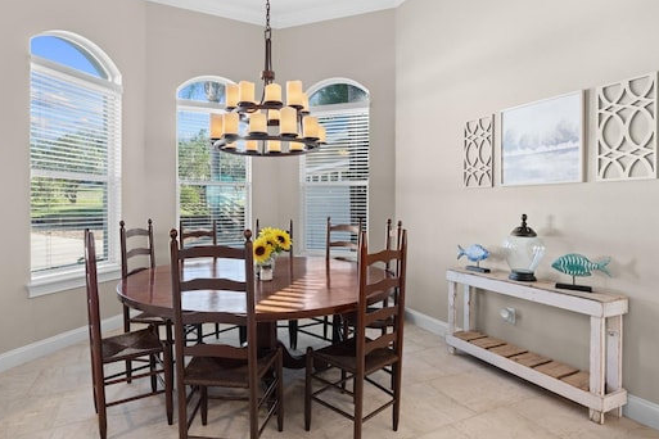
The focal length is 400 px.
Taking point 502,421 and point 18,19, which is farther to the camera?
point 18,19

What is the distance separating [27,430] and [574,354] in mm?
3424

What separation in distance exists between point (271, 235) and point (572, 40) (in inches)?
95.2

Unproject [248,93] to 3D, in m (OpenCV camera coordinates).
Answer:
(-0.54, -0.84, 2.62)

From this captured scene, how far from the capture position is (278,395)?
7.47ft

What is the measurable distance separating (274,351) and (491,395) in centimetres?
155

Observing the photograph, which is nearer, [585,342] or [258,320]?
[258,320]

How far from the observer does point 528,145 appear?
3090 mm

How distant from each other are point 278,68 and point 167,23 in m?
1.35

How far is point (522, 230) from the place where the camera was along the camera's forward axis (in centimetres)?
293

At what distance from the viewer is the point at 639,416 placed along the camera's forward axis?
2.48 m

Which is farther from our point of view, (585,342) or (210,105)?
(210,105)

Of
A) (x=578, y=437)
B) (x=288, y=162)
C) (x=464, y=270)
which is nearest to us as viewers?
(x=578, y=437)

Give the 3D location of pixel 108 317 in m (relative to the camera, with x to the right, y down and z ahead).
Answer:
(-2.22, 0.98, 3.97)

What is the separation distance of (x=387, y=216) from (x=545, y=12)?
2403 mm

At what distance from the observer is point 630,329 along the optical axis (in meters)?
2.51

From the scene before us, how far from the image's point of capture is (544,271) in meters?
2.97

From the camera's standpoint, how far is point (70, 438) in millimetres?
2189

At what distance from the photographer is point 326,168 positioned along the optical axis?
4.94 m

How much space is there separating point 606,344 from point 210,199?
13.1 feet

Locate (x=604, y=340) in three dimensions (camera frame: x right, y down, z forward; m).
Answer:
(1.63, 0.72, 2.48)

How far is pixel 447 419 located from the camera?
8.18ft

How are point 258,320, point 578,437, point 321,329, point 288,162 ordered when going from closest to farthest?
point 258,320
point 578,437
point 321,329
point 288,162
